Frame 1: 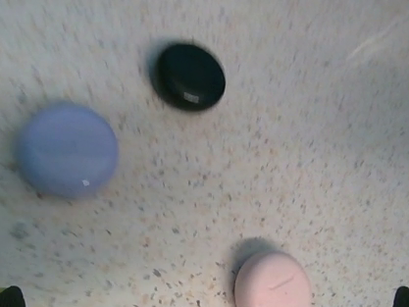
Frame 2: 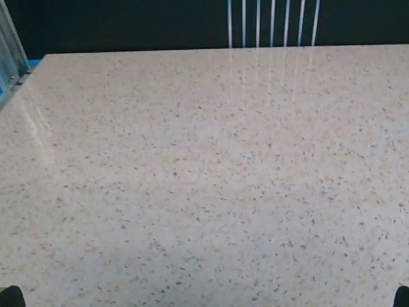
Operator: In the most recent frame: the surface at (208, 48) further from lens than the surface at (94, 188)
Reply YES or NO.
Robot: YES
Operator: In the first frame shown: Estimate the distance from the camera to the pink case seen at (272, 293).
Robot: 21.2 cm
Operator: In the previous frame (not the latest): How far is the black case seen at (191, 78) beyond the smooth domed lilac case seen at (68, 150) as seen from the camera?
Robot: 5.5 cm
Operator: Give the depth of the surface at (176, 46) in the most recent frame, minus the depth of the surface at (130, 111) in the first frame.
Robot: 30.6 cm
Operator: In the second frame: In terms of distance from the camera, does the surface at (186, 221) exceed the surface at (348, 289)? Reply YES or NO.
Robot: YES
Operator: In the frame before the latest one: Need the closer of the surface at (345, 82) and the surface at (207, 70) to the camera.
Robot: the surface at (207, 70)
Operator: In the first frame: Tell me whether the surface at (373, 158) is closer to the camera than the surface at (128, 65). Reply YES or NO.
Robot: NO
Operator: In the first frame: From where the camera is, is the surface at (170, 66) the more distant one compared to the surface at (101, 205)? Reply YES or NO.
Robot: YES
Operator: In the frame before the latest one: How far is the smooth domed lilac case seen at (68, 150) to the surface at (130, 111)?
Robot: 5.7 cm
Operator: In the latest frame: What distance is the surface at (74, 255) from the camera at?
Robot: 28.6 cm
